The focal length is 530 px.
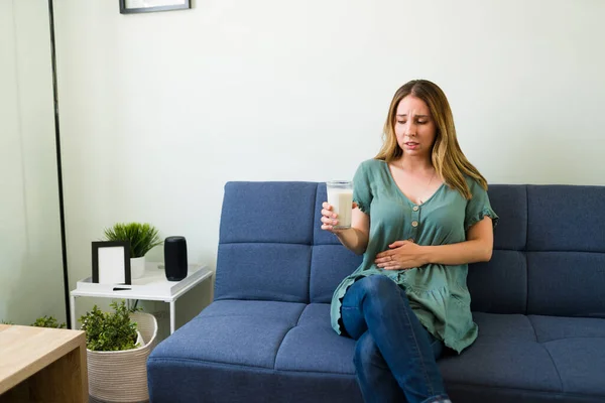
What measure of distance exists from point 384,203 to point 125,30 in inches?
59.7

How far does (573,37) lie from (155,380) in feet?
6.54

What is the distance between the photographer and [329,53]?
2.29m

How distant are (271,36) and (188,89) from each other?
0.46 m

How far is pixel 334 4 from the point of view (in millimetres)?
2254

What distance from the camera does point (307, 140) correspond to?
2.35m

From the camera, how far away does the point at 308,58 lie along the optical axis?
2307 mm

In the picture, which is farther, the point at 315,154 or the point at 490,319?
the point at 315,154

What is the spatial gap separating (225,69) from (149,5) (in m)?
0.46

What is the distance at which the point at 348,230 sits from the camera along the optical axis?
5.58 feet

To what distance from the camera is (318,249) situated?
2.08 m

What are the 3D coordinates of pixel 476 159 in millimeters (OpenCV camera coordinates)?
(733, -176, 2232)

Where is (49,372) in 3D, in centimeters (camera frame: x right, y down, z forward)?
(-85, 57, 178)

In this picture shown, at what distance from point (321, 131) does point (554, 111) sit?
96cm

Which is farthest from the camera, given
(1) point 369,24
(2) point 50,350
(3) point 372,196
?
(1) point 369,24

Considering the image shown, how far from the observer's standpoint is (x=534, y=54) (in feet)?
6.98

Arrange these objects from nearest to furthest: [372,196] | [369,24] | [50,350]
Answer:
[50,350] → [372,196] → [369,24]

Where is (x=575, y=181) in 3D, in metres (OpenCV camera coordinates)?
(1.12, -0.08, 2.18)

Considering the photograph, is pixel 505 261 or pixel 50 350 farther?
pixel 505 261

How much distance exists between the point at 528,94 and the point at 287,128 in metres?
1.01

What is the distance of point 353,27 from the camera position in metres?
2.25

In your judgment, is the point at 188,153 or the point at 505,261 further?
the point at 188,153

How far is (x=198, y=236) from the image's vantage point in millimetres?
2520
